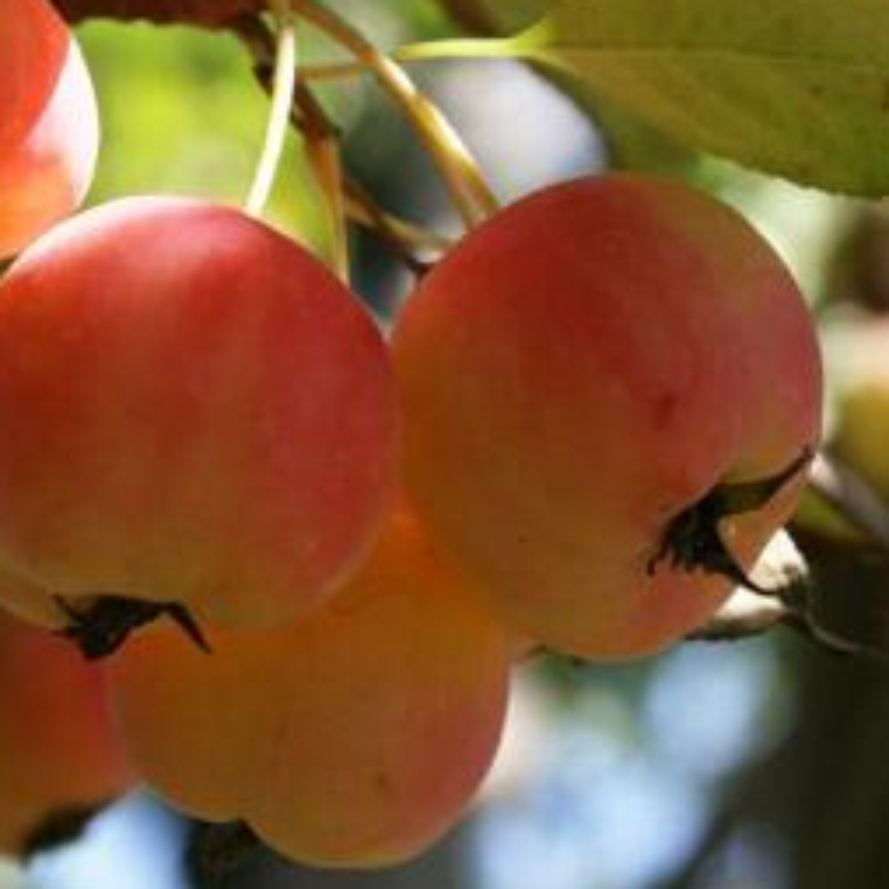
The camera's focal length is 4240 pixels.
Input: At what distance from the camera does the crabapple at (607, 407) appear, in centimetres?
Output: Close to 31.3 cm.
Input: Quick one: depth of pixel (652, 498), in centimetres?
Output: The camera is 31.2 cm from pixel (652, 498).
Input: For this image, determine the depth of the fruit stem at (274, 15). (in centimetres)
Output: Around 34.3 cm.
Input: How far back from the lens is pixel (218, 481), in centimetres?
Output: 30.4 cm, roughly.
